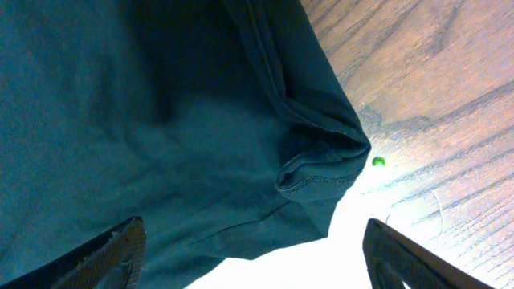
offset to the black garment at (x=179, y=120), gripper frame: 0.042 m left / 0.022 m up / 0.066 m forward.
